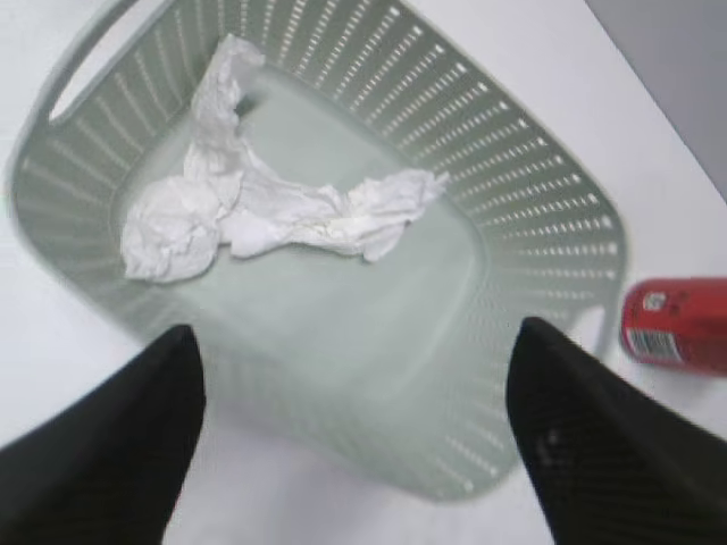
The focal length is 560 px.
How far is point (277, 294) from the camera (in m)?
0.268
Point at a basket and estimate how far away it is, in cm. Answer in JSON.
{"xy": [377, 362], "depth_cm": 28.3}
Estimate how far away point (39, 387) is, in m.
0.244
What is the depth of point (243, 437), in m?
0.269
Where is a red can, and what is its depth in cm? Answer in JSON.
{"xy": [675, 318], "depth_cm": 28.9}
